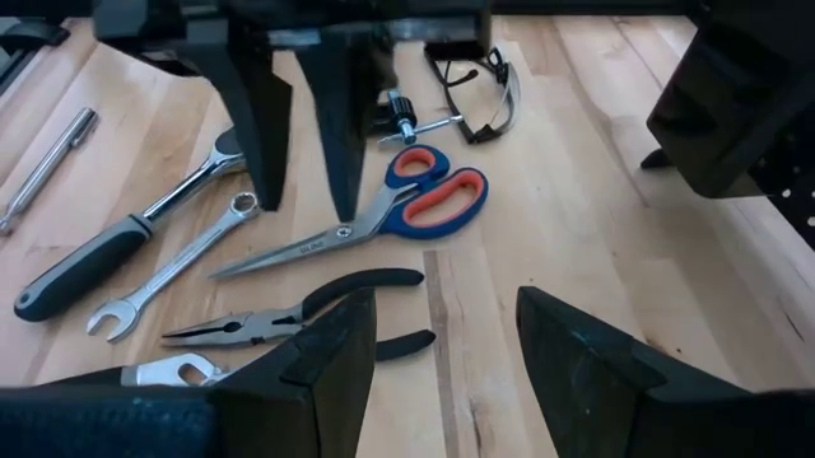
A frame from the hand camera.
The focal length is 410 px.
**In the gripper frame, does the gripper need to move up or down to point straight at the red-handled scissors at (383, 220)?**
Down.

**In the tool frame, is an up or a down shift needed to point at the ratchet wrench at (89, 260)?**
Down.

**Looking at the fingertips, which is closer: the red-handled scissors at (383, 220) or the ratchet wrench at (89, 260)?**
The red-handled scissors.

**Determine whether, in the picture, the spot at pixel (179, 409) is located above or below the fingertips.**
Below.

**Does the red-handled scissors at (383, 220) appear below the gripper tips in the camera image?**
No.

